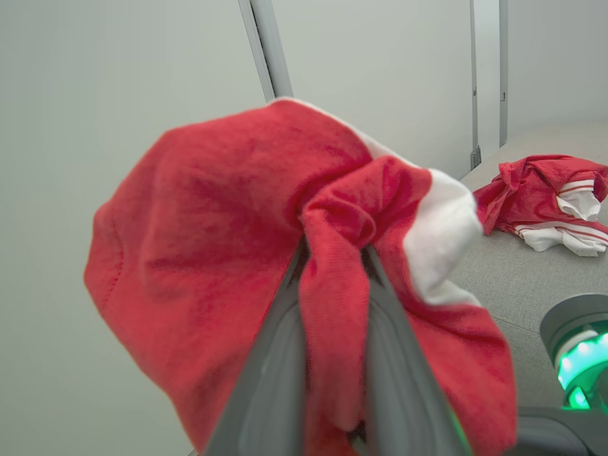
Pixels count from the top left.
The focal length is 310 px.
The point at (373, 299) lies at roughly 73 millimeters from the camera.
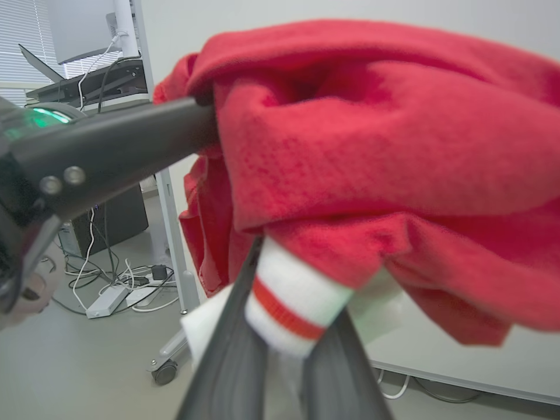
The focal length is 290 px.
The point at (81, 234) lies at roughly 1678 millimeters from the camera.
